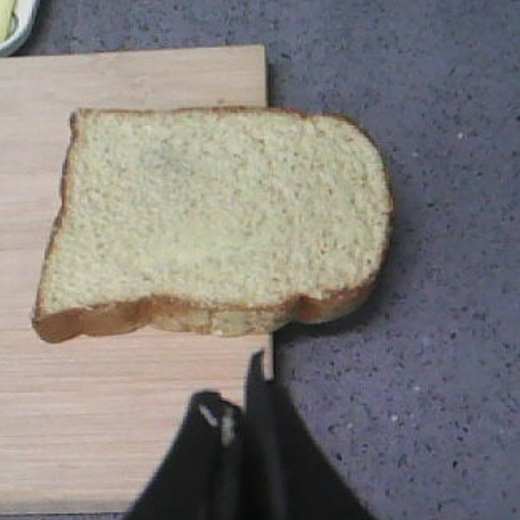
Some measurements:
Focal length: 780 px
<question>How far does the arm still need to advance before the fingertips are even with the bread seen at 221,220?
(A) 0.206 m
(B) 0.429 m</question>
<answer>(A) 0.206 m</answer>
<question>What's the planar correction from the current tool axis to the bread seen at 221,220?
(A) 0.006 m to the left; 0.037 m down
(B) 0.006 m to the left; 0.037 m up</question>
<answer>(A) 0.006 m to the left; 0.037 m down</answer>
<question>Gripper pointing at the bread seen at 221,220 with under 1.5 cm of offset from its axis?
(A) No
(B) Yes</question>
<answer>(A) No</answer>
